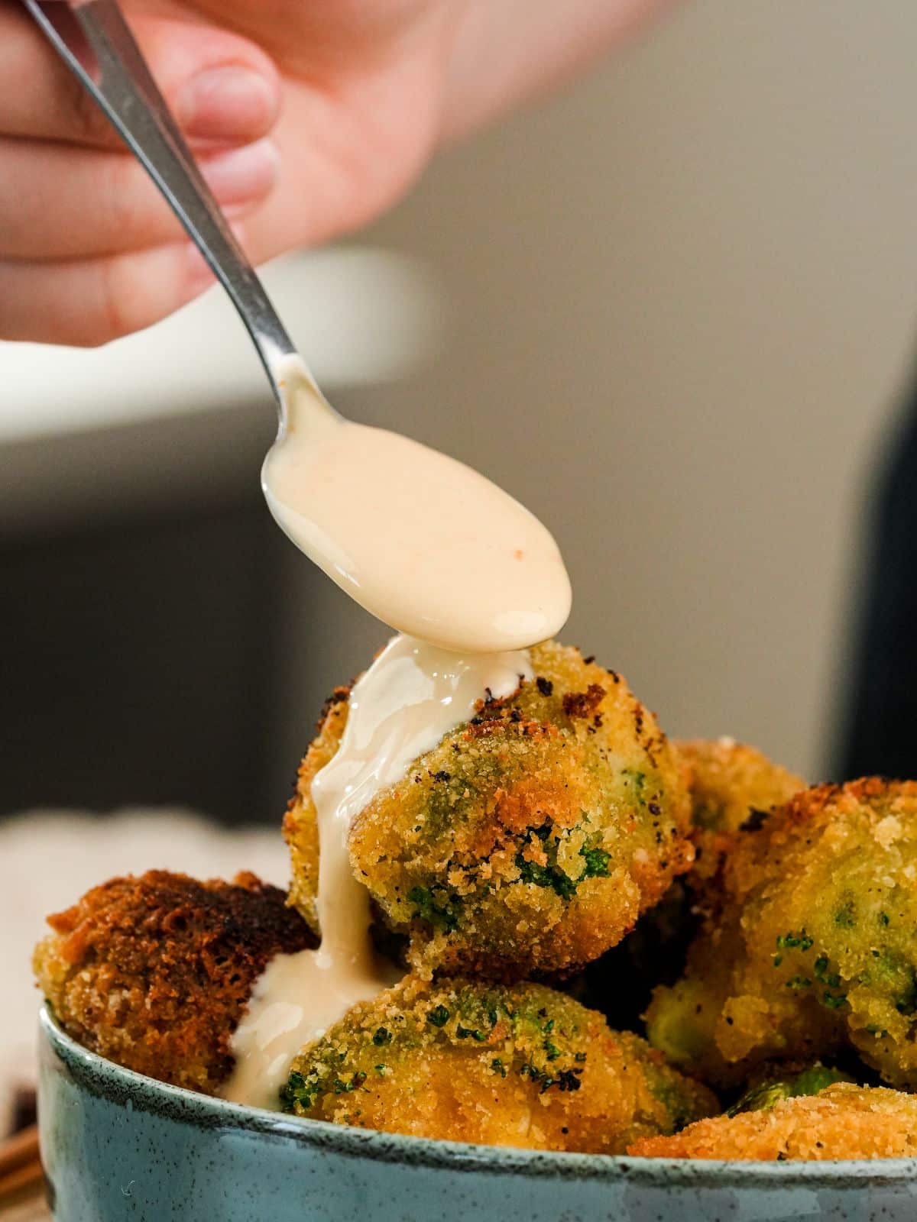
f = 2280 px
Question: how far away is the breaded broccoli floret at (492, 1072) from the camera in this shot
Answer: 29.8 cm.

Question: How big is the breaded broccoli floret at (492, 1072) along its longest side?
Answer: 5.5 cm.

